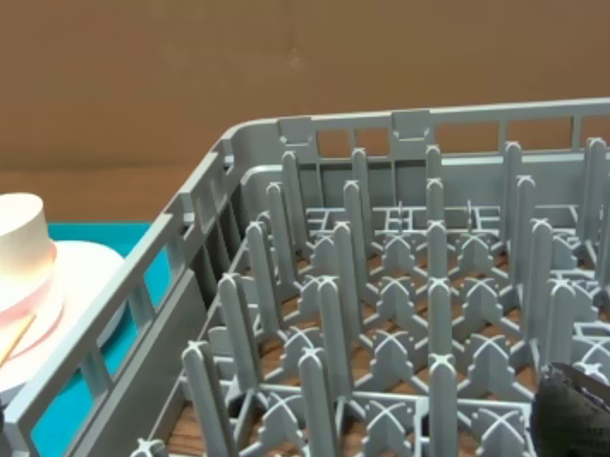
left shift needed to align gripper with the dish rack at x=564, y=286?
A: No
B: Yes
A: No
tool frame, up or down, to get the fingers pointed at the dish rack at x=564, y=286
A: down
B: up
A: down
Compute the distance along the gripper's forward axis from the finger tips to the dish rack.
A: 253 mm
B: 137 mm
B: 137 mm
